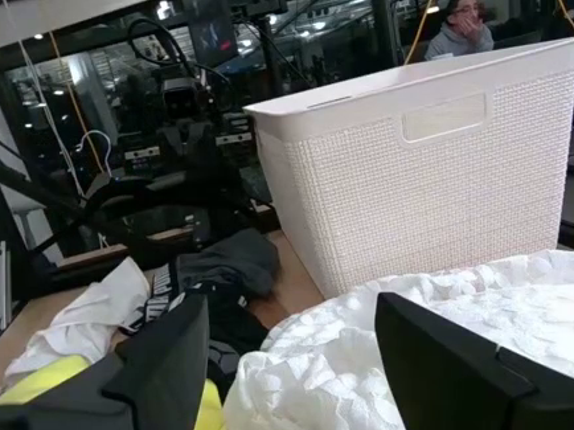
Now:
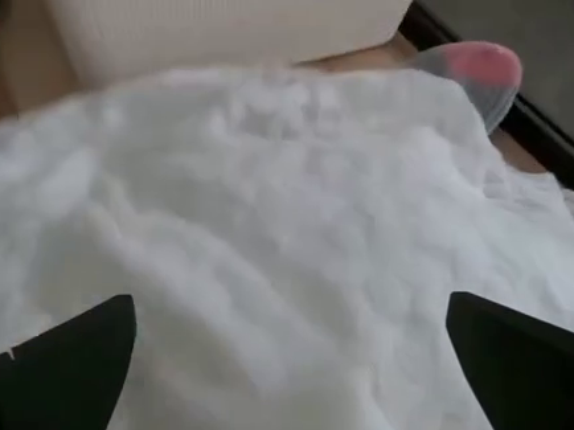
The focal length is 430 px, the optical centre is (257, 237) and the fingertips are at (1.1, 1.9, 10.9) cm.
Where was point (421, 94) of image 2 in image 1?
[560, 264]
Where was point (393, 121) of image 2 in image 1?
[542, 283]
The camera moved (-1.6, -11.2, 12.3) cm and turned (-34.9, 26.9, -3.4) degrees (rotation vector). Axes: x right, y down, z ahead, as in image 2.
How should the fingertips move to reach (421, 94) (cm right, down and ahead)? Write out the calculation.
Match in image 1: (560, 264)
Lens distortion: small
Without the rotation = (560, 264) rotated by (34.9, -26.9, 3.4) degrees = (342, 6)
Parallax in y = 6 − 94 = -88 px
Pixels from centre = 6 − 237 = -231 px
Depth = (focal length × move down − pixels from centre × move ahead) / parallax = (430 × (-11.2) − (-231) × 12.3) / (-88) = (-4816 − (-2841.3)) / (-88) = -1974.7 / (-88) = 22.4 cm
Right of the camera = (x − centre x) × depth / focal length = (421 − 257) × 22.4 / 430 = 8.5 cm
Down from the camera = (y − centre y) × depth / focal length = (94 − 237) × 22.4 / 430 = -7.4 cm
Offset = (right, down, depth) − fingertips = (8.5, -7.4, 22.4) − (1.1, 1.9, 10.9) = (7.4, -9.3, 11.5) cm
If I closed now, would that point be between the fingertips? no
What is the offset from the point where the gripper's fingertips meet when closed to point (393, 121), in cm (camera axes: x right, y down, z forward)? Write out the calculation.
Match in image 1: (542, 283)
Lens distortion: small
Without the rotation = (542, 283) rotated by (34.9, -26.9, 3.4) degrees = (323, 24)
Parallax in y = 24 − 121 = -97 px
Pixels from centre = 24 − 237 = -213 px
Depth = (focal length × move down − pixels from centre × move ahead) / parallax = (430 × (-11.2) − (-213) × 12.3) / (-97) = (-4816 − (-2619.9)) / (-97) = -2196.1 / (-97) = 22.6 cm
Right of the camera = (x − centre x) × depth / focal length = (393 − 257) × 22.6 / 430 = 7.1 cm
Down from the camera = (y − centre y) × depth / focal length = (121 − 237) × 22.6 / 430 = -6.1 cm
Offset = (right, down, depth) − fingertips = (7.1, -6.1, 22.6) − (1.1, 1.9, 10.9) = (6.0, -8.0, 11.7) cm
If I closed now, would that point be between the fingertips? no
